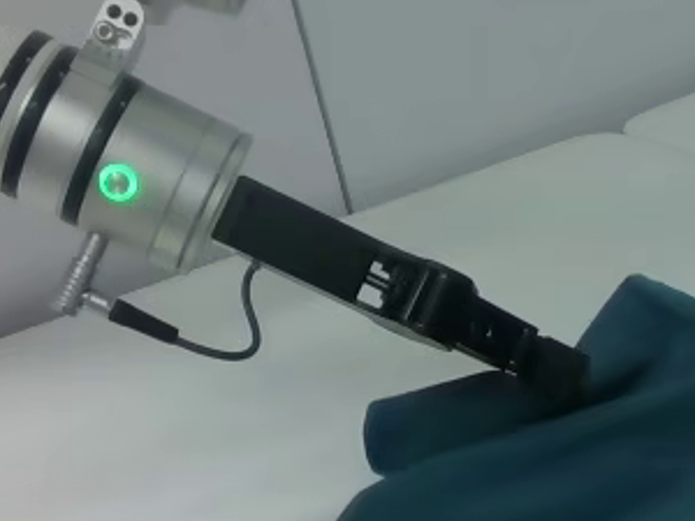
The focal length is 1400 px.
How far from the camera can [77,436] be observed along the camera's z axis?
0.671 meters

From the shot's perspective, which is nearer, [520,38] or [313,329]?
[313,329]

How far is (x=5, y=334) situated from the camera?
85.0cm

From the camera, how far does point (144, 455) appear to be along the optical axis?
63.4 cm

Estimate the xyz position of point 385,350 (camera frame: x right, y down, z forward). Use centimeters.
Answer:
(1.8, 4.3, 67.0)

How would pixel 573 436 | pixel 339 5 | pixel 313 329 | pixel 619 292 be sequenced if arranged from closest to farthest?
pixel 573 436 → pixel 619 292 → pixel 313 329 → pixel 339 5

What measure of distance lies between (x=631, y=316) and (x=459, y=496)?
0.458 ft

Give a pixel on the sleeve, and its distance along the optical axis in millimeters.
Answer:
[640, 323], 581 millimeters

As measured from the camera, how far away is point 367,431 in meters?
0.568

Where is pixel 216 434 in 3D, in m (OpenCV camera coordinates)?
(-0.058, 0.078, 0.633)

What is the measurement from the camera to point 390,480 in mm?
497

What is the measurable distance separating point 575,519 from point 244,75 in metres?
0.452

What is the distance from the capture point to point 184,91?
33.50 inches

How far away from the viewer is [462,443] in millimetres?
545

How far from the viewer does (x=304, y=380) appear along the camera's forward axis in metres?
0.662

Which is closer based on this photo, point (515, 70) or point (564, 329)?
point (564, 329)

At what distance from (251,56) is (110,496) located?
0.339 meters

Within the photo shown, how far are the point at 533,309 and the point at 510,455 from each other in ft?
0.587
